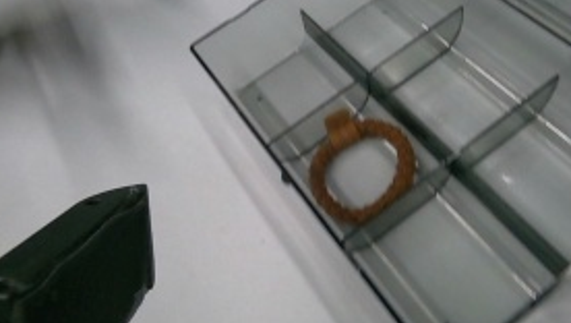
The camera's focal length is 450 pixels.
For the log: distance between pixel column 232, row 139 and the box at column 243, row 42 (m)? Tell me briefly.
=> Around 0.052 m.
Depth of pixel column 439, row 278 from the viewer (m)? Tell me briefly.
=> It's roughly 0.183 m from the lens.
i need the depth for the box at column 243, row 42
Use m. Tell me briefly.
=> 0.238 m from the camera.
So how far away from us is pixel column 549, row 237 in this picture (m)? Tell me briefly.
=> Estimated at 0.177 m.
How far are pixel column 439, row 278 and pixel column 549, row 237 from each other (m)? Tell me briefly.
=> I'd say 0.048 m.
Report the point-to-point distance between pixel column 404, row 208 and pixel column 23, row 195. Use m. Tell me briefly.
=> approx 0.218 m
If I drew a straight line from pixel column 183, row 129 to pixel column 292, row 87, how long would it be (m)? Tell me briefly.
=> They're about 0.067 m apart.
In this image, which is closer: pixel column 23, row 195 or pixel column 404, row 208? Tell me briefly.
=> The nearer one is pixel column 404, row 208.
